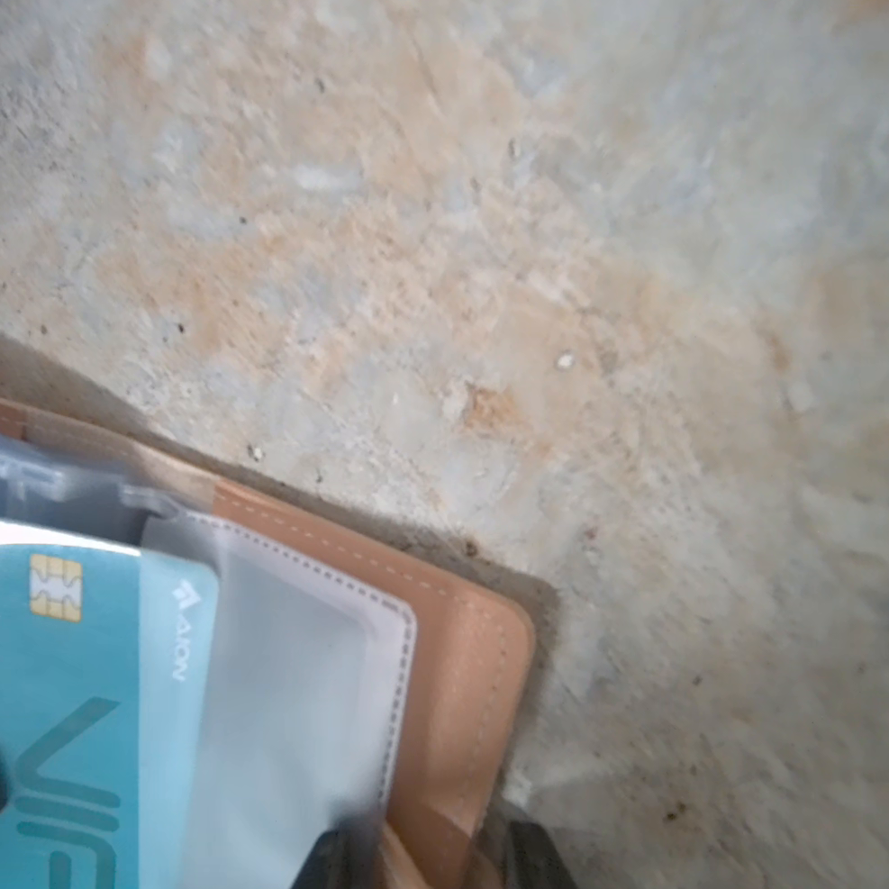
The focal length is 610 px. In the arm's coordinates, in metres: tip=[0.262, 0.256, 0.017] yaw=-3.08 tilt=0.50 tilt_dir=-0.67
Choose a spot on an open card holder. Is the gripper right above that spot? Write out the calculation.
Open card holder: at (464, 665)
Spot straight below the gripper: (436, 851)
Error right in the picture ≈ 0.004 m
Error up in the picture ≈ 0.029 m
Picture right, in the arm's axes = (cos(yaw), sin(yaw)) = (cos(-3.08), sin(-3.08)) = (-0.998, -0.062)
Picture up, in the arm's axes = (-sin(yaw), cos(yaw)) = (0.062, -0.998)
Move = error right × picture right + error up × picture up = 0.004 × (-0.998, -0.062) + 0.029 × (0.062, -0.998) = (-0.002, -0.029) m
Goal = tip + move = (0.262, 0.256) + (-0.002, -0.029) = (0.260, 0.227) m
Distance to move = √((-0.002)² + (-0.029)²) = 0.029 m
Lined up (within 0.02 m)? 0.029 ≥ 0.02, so no
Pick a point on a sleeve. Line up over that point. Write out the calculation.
Sleeve: at (285, 684)
Spot straight below the gripper: (436, 851)
Error right in the picture ≈ -0.028 m
Error up in the picture ≈ 0.022 m
Picture right, in the arm's axes = (cos(yaw), sin(yaw)) = (cos(-3.08), sin(-3.08)) = (-0.998, -0.062)
Picture up, in the arm's axes = (-sin(yaw), cos(yaw)) = (0.062, -0.998)
Move = error right × picture right + error up × picture up = -0.028 × (-0.998, -0.062) + 0.022 × (0.062, -0.998) = (0.029, -0.020) m
Goal = tip + move = (0.262, 0.256) + (0.029, -0.020) = (0.291, 0.236) m
Distance to move = √(0.029² + (-0.020)²) = 0.035 m
Lined up already (within 0.02 m)? 0.035 ≥ 0.02, so no
